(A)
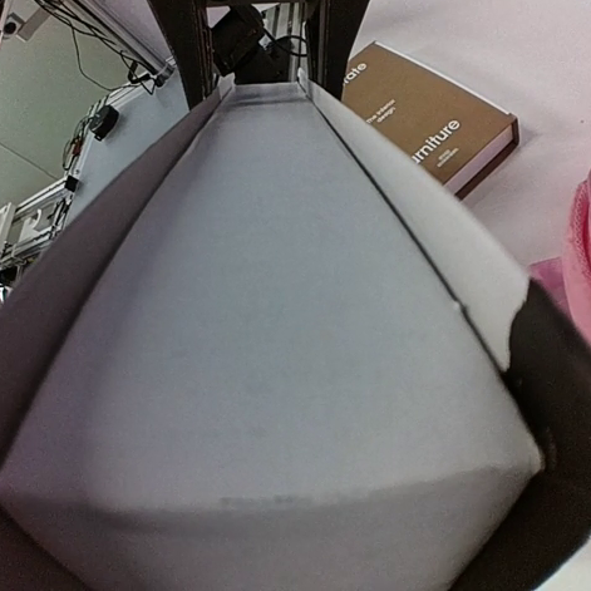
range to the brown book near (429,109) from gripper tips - 0.393 m
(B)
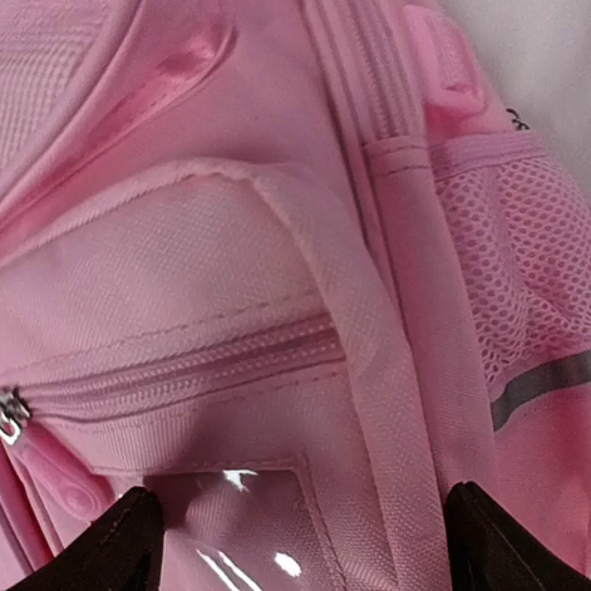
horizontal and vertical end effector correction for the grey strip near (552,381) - 0.080 m to the right, then 0.004 m up
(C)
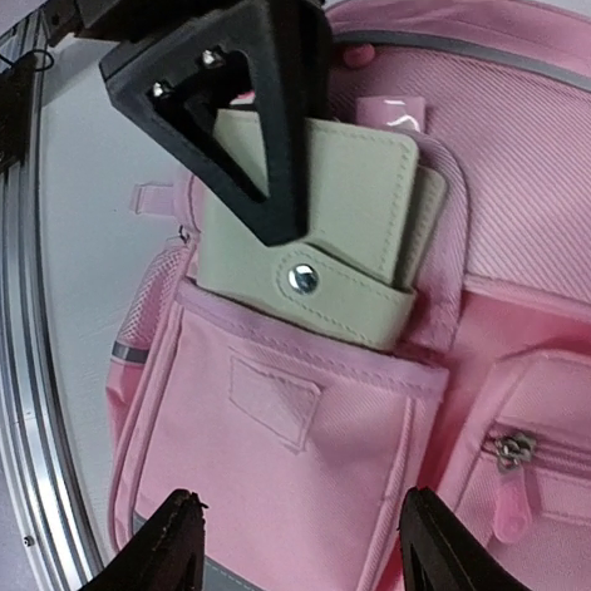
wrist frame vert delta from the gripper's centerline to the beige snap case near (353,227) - 0.046 m up
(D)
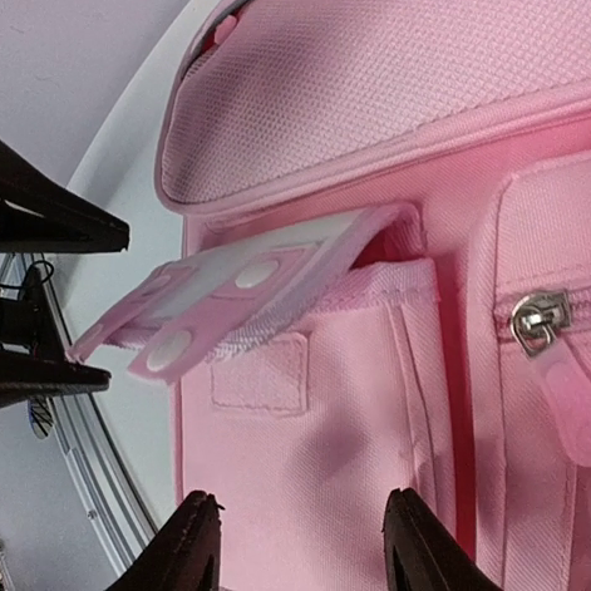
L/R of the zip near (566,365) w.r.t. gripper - right
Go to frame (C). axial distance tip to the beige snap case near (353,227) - 0.068 m
